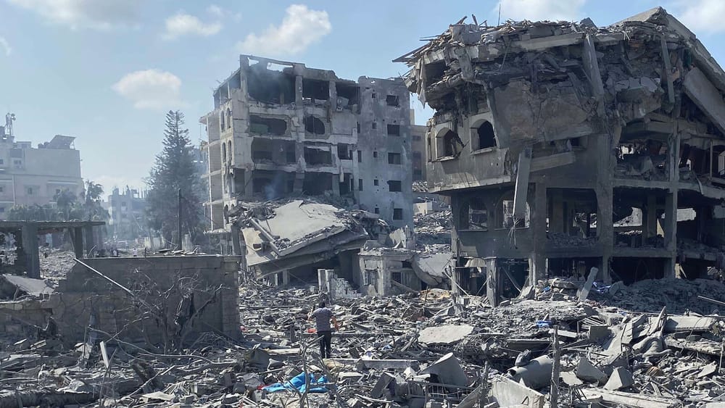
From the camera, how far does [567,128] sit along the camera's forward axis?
21.8m

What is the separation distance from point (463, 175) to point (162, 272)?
13.9 meters

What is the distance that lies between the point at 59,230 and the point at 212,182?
18421 millimetres

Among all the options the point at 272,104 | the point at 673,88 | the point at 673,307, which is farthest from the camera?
the point at 272,104

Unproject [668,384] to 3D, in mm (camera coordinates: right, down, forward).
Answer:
(6010, 3550, 11391)

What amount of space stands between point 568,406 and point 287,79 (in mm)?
37111

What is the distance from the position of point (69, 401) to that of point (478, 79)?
17.0 metres

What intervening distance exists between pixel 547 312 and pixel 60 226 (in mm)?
21085

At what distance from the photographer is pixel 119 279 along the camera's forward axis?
14.6 metres

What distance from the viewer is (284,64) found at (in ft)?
137

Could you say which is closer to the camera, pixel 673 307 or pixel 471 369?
pixel 471 369

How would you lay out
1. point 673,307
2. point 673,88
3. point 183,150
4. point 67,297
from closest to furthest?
point 67,297 → point 673,307 → point 673,88 → point 183,150

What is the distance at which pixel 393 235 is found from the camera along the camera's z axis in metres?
34.0

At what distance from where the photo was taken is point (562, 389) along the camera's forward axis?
36.2 ft

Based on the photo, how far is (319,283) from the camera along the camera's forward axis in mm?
29516

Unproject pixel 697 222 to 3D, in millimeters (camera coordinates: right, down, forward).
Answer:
(16256, 916, 28141)

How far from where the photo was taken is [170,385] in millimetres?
11359

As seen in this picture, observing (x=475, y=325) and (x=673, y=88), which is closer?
(x=475, y=325)

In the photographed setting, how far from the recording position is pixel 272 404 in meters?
10.0

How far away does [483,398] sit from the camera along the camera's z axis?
956 centimetres

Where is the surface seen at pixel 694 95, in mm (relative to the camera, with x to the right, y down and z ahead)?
(13610, -4462, 23766)

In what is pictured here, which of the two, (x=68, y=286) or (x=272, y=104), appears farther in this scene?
(x=272, y=104)

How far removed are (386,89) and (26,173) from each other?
186ft
